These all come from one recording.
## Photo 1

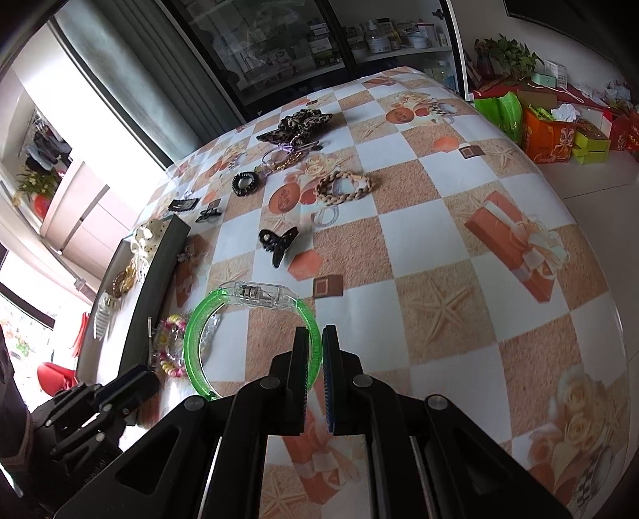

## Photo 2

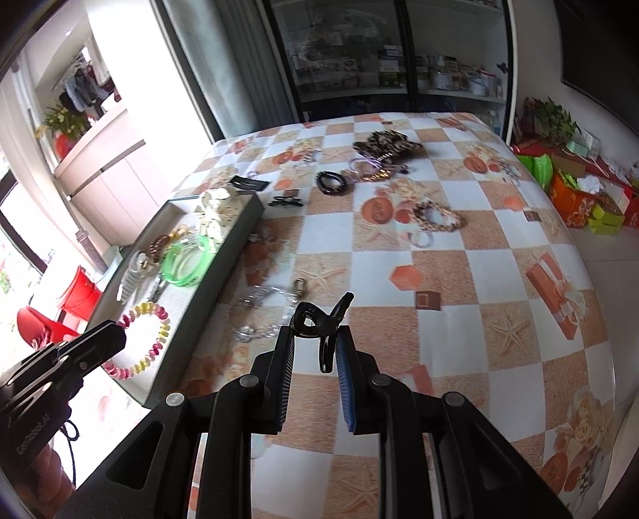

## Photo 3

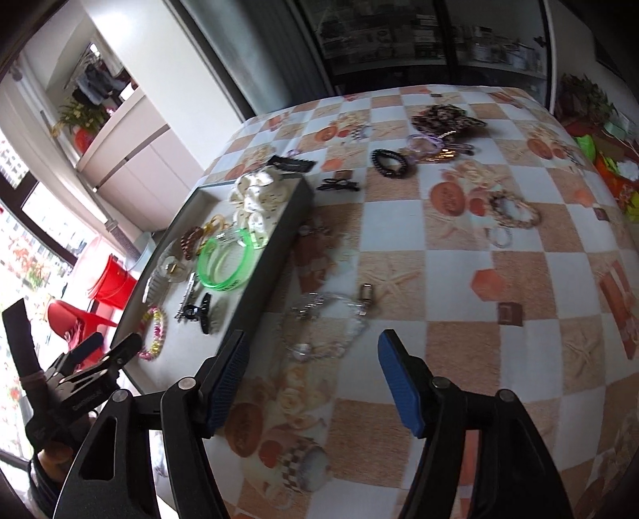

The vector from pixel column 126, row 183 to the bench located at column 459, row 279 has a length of 62 inches.
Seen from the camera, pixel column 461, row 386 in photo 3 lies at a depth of 5 inches.
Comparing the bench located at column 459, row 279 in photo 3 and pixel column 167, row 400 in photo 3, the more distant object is the bench located at column 459, row 279 in photo 3.
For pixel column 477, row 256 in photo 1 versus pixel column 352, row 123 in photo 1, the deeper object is pixel column 352, row 123 in photo 1.
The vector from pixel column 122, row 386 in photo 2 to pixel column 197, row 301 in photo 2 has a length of 5 inches.
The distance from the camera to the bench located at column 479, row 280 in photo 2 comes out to 8 inches.
